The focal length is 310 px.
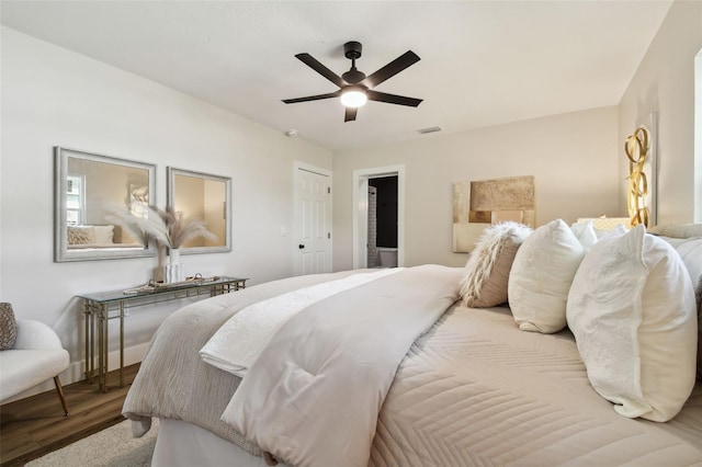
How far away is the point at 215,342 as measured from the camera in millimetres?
1167

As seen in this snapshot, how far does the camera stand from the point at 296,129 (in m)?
4.01

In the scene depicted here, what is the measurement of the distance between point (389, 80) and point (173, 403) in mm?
2698

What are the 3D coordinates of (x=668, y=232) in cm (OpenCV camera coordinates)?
(132, 0, 130)

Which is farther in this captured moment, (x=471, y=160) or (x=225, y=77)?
(x=471, y=160)

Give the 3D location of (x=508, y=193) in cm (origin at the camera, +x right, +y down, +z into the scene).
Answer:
(187, -48, 371)

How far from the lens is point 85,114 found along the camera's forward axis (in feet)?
7.89

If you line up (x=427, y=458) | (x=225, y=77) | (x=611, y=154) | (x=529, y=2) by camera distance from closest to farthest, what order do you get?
(x=427, y=458)
(x=529, y=2)
(x=225, y=77)
(x=611, y=154)

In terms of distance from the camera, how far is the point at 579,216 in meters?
3.40

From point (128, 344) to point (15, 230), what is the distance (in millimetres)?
1160

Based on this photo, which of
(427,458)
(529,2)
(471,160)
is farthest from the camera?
(471,160)

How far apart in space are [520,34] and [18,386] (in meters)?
3.62

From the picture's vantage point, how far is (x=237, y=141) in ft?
11.6

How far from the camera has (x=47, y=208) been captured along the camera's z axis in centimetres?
221

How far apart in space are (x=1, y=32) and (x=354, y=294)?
286 cm

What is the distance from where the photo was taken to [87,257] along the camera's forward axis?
7.82 feet

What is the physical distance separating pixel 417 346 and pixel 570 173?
3.41 metres

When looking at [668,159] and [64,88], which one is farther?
[64,88]

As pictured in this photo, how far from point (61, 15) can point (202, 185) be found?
1.54m

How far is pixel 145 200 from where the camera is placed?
2.75m

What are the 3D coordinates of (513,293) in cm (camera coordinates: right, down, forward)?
(64, 23, 122)

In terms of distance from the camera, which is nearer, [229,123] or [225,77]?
[225,77]

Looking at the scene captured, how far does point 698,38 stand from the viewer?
148cm
